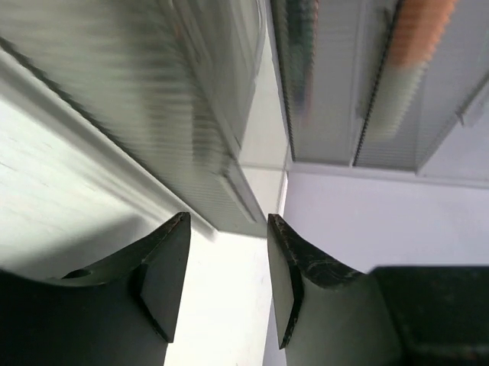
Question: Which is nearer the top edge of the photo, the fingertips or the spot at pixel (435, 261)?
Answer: The fingertips.

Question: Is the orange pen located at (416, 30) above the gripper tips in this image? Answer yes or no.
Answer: Yes.

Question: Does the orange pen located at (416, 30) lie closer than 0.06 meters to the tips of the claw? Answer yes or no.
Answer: No.

